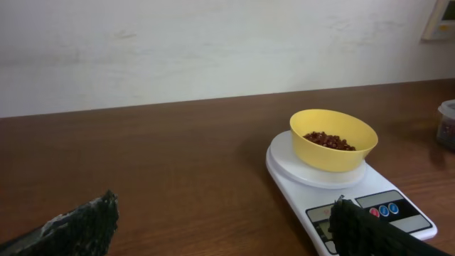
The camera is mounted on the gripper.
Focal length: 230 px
In this image, how far are the gripper's fingertips from the round pale-yellow plastic bowl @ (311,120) in centimetres? No need to be exact. Leave out the unit.
Answer:
33
How far ahead along the tool axis is the white scale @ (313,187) from the TCP in centimetres? No need to be exact. Leave out the unit.
Answer:
18
What lateral offset do the fingertips have to make up to be aligned with the white scale in centimetres? No need to be exact. Leave out the unit. Count right as positive.
Answer:
12
